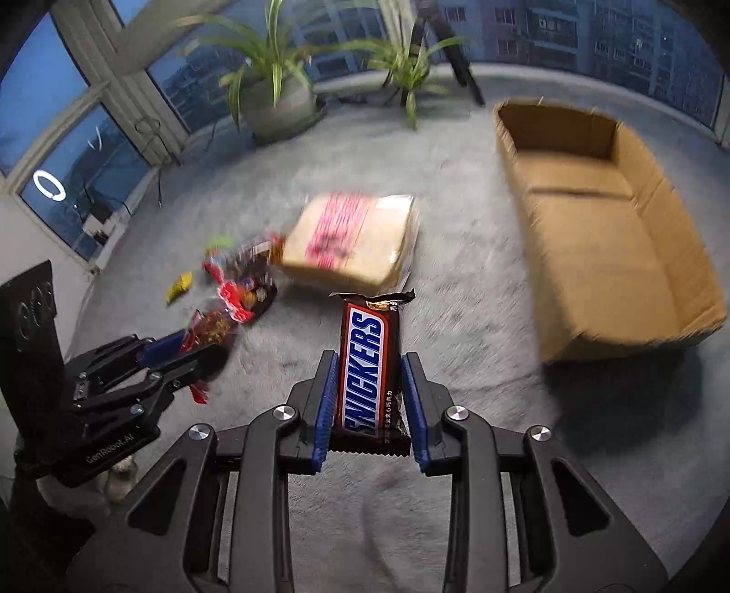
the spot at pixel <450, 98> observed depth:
365mm
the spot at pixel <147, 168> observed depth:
613mm
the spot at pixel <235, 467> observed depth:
62mm
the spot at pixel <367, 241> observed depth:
214mm
